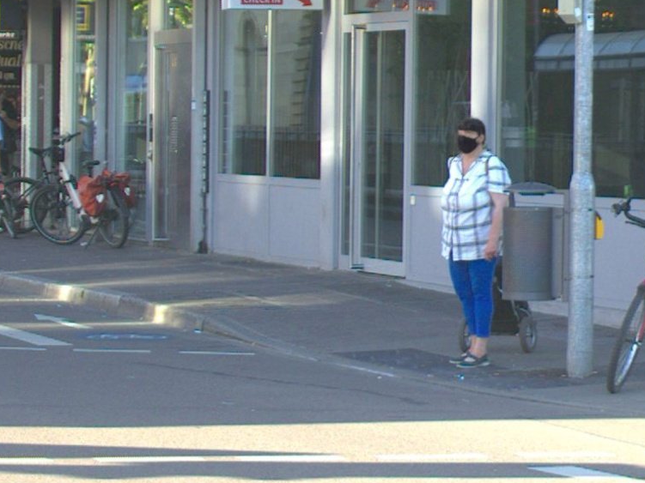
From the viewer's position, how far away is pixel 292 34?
28.1m

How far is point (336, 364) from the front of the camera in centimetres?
1907

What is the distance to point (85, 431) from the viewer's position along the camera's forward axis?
14.4 meters

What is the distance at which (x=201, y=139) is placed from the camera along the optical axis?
31.0 metres

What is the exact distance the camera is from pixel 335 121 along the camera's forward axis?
98.4ft

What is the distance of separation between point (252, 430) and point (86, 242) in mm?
16196

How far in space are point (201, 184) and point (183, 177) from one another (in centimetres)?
21

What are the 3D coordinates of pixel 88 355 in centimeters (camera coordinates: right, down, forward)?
(-149, 73, 1904)

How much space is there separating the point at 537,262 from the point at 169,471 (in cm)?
602

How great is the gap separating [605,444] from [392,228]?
11.8 meters

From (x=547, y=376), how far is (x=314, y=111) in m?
12.2

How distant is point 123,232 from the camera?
32.5 m

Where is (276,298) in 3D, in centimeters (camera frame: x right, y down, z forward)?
(-36, 45, 2337)

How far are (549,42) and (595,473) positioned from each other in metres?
10.6

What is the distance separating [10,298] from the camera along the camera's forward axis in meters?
24.2

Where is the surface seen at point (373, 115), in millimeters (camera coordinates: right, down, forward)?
(451, -1128, 26391)

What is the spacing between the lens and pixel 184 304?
23.3m

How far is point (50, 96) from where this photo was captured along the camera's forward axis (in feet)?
147
